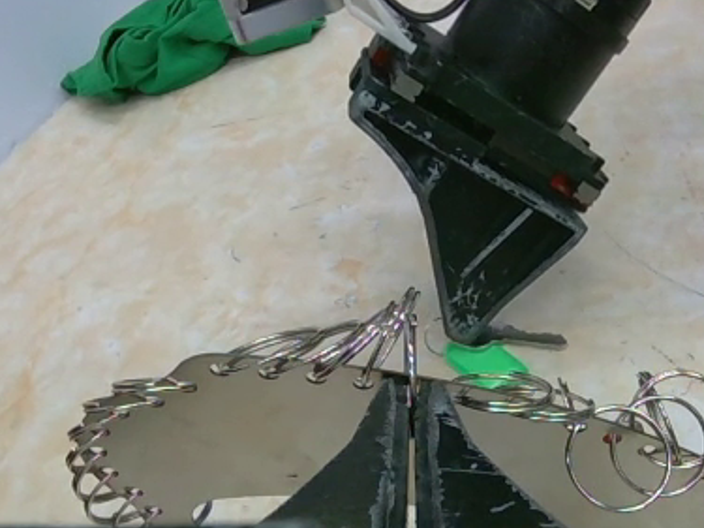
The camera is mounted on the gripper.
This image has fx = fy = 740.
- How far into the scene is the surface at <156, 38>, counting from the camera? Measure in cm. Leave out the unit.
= 65.2
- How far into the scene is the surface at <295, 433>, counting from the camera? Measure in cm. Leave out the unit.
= 18.0
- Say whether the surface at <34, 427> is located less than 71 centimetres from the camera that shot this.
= yes
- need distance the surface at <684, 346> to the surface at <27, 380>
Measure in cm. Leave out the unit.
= 36.2
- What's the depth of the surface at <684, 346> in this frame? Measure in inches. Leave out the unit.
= 11.5
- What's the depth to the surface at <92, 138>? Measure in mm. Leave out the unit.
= 669
